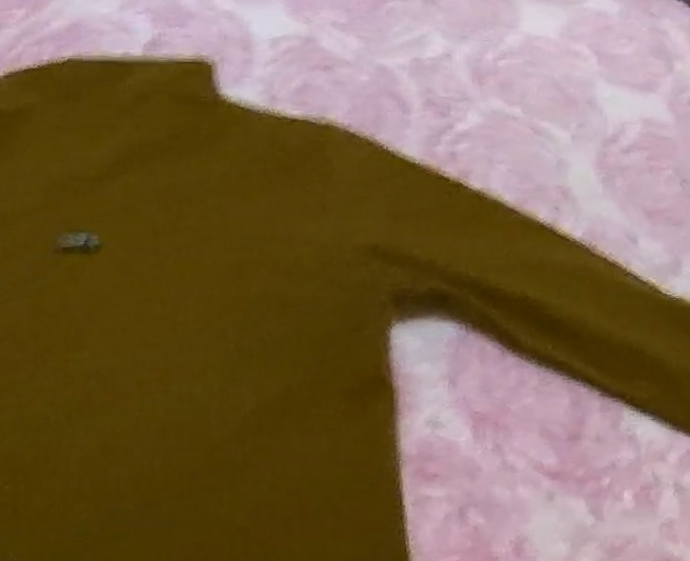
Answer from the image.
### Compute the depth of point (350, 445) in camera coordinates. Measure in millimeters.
About 436 millimeters.

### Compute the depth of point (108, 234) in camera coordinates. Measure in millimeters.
About 499 millimeters.

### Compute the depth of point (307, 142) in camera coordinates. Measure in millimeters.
About 570 millimeters.

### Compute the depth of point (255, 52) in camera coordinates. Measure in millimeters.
About 629 millimeters.

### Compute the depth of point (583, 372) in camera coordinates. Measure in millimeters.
About 488 millimeters.

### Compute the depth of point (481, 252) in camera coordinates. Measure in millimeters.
About 529 millimeters.

